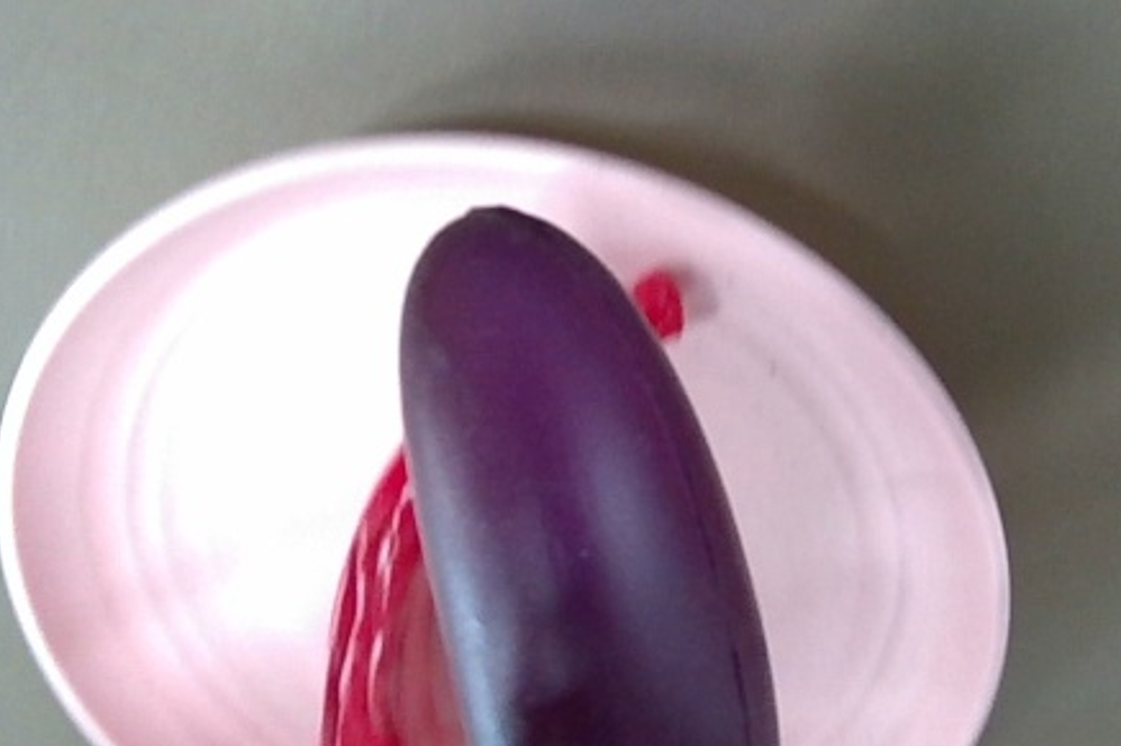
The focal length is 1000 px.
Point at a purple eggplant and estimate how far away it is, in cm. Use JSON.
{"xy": [578, 529], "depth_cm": 10.2}
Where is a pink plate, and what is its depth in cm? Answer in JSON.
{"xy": [201, 429], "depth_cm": 19.6}
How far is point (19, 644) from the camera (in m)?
0.243
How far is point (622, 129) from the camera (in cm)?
17.7
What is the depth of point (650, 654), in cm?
10.6
